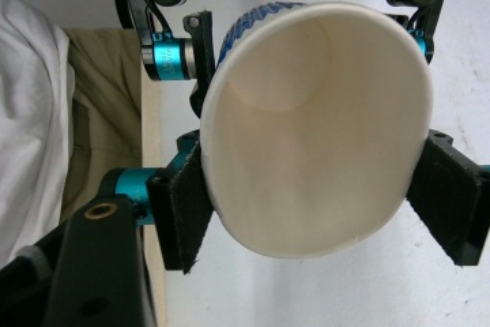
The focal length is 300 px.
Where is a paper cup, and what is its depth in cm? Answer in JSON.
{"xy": [317, 105], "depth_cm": 15.9}
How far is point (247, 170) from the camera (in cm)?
11.9
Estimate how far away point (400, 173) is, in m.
0.106
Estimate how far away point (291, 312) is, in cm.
20.9
